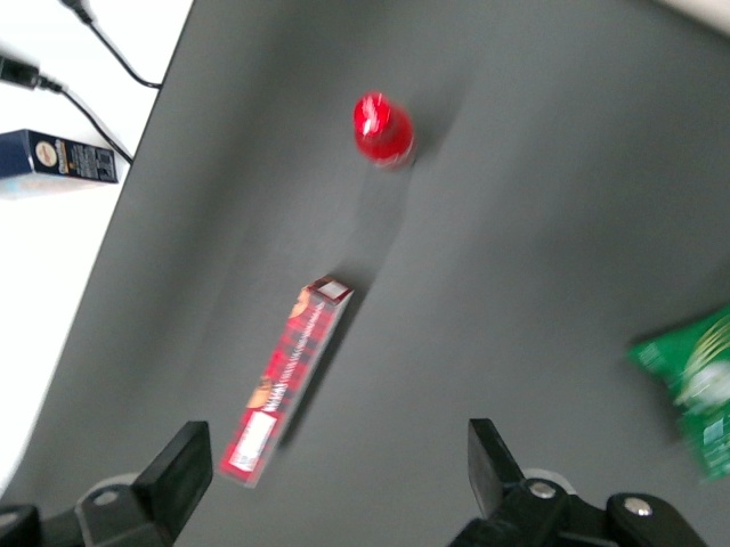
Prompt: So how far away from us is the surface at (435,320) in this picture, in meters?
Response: approx. 0.526 m

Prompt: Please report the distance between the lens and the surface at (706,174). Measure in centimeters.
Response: approx. 46.5 cm

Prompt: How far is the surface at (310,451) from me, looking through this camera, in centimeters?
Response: approx. 56.7 cm

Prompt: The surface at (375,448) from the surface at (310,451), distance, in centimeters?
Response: approx. 8.5 cm

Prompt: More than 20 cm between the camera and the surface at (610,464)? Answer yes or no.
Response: yes

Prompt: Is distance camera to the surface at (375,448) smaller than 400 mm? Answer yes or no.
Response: no

